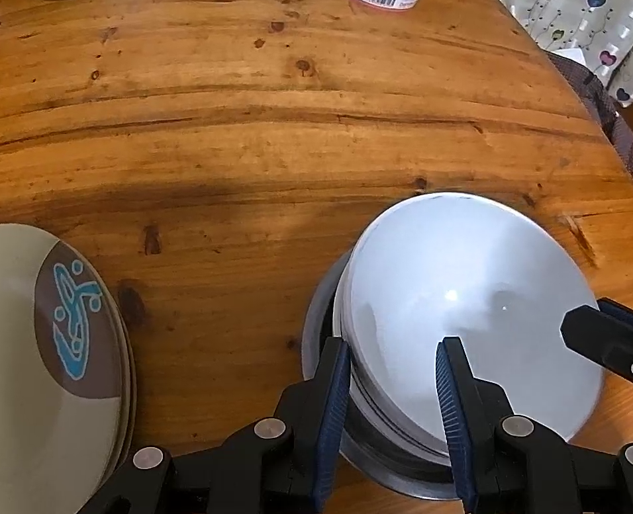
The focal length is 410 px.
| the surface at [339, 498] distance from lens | 0.167 m |
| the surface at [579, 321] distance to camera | 0.129 m |
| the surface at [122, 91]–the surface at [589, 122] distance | 0.451 m |
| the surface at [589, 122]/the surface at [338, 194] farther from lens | The surface at [589, 122] |
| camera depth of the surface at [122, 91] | 0.263 m |
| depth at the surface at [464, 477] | 0.068 m |
